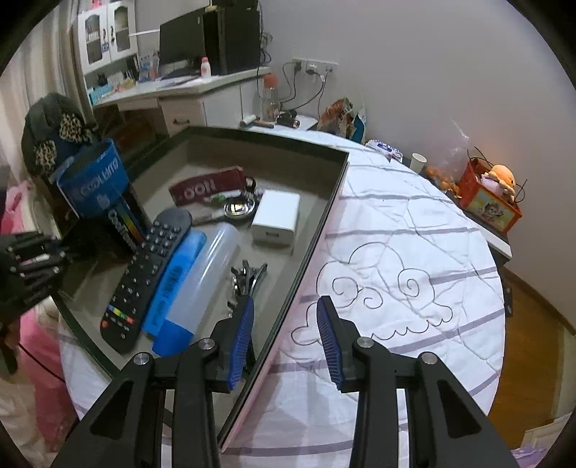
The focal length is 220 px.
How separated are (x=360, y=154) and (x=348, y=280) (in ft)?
0.782

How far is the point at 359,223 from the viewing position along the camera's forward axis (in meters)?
0.238

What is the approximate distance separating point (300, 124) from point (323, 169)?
3.066 ft

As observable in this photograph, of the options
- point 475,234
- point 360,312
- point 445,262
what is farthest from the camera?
point 475,234

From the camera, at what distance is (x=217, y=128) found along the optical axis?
0.265 m

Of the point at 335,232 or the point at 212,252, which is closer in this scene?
the point at 212,252

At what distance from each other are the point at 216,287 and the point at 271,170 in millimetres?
174

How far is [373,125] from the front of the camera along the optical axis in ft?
3.066

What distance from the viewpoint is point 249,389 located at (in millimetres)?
96

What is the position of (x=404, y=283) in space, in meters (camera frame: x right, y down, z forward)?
(0.117, 0.037, 0.192)

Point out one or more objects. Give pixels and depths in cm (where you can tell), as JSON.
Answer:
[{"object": "red cloth", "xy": [208, 187], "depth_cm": 22.8}, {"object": "white box", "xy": [276, 217], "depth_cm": 20.7}, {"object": "plush toy", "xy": [502, 177]}, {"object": "small metal dish", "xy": [239, 208], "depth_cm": 22.4}, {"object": "cup", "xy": [97, 187], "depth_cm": 12.9}]

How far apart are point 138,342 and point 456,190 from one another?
122.5 cm

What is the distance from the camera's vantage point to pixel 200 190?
0.745 feet

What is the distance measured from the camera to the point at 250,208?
0.223m

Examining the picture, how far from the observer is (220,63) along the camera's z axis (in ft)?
2.362

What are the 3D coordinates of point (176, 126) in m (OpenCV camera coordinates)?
(-0.514, -0.571, 0.854)

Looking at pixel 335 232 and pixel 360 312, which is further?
pixel 335 232

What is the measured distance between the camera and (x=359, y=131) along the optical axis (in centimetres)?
87.6
